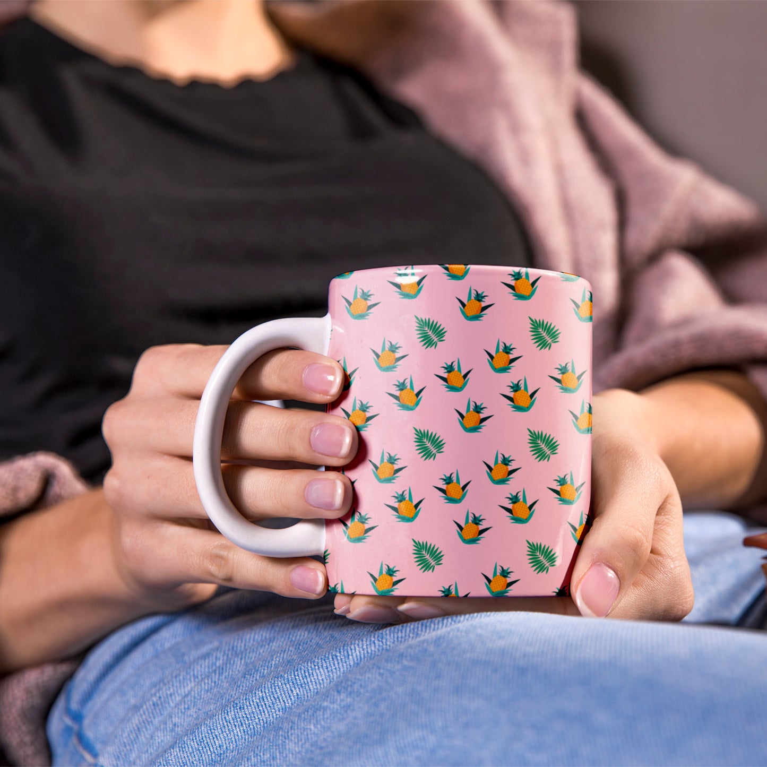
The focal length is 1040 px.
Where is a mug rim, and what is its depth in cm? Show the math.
Pixel: (473, 266)
Edges: (335, 275), (591, 284)
Apparent size = sqrt((591 - 335)**2 + (284 - 275)**2) = 256 px
Physical size ~ 7.7 cm
Distance from the camera = focal length * physical size / apparent size = 1040 * 7.7 / 256 = 31.3 cm
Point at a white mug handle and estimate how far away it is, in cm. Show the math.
Pixel: (215, 427)
Edges: (247, 549), (256, 326)
Apparent size = sqrt((256 - 247)**2 + (549 - 326)**2) = 223 px
Physical size ~ 7.1 cm
Distance from the camera = focal length * physical size / apparent size = 1040 * 7.1 / 223 = 33.1 cm
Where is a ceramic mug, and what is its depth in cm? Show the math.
Pixel: (439, 429)
Edges: (227, 537), (589, 356)
Apparent size = sqrt((589 - 227)**2 + (537 - 356)**2) = 405 px
Physical size ~ 12.4 cm
Distance from the camera = focal length * physical size / apparent size = 1040 * 12.4 / 405 = 31.8 cm
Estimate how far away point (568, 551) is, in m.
0.33
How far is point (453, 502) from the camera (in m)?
0.32
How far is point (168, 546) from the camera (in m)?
0.37
